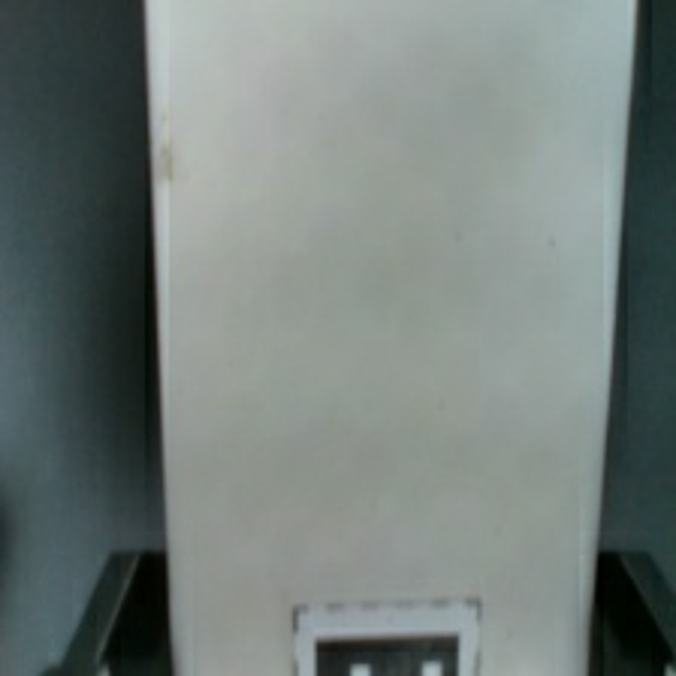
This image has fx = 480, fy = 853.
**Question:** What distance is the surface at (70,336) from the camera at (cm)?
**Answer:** 8.9cm.

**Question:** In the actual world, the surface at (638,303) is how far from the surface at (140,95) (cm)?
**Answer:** 9.6cm.

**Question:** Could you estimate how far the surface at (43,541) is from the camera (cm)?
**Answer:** 9.3cm.

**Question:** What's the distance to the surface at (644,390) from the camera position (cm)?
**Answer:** 9.6cm.

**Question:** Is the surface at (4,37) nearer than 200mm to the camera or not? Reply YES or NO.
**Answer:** YES.

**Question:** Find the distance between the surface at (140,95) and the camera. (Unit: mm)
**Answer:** 84mm.

